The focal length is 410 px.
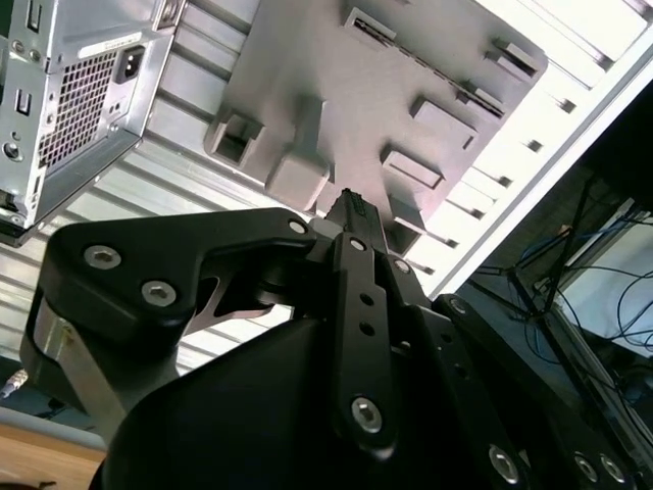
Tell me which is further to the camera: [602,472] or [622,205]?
[622,205]

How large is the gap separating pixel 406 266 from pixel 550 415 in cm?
5.7

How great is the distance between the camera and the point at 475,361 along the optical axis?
0.350ft

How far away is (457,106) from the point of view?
0.333 meters

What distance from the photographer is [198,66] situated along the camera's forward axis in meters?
0.327

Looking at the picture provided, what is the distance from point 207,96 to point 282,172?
0.165 m

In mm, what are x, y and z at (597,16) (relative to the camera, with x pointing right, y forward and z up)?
(207, 303, 171)

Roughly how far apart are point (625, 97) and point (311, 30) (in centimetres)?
26.8

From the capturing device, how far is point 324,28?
1.002 ft

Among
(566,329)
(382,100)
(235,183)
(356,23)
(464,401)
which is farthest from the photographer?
(566,329)

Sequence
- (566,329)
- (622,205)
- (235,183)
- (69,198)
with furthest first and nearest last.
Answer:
(566,329) > (622,205) > (235,183) > (69,198)

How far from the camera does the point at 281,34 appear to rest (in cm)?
30.9

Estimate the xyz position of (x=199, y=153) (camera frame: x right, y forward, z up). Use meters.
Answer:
(-0.114, 0.367, 0.080)

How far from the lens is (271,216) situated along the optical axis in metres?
0.116

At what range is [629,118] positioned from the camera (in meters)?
1.103

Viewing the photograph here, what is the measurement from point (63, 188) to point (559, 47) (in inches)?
14.75

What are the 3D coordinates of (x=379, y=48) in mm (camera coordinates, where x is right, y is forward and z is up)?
(42, 312, 150)

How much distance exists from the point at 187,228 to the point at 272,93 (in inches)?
10.40

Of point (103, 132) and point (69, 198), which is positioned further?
point (103, 132)

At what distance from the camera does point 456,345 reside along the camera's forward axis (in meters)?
0.095

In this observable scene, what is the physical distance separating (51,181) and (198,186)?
0.479 feet

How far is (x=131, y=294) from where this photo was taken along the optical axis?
0.240 feet

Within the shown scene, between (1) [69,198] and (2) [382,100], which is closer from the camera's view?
(1) [69,198]
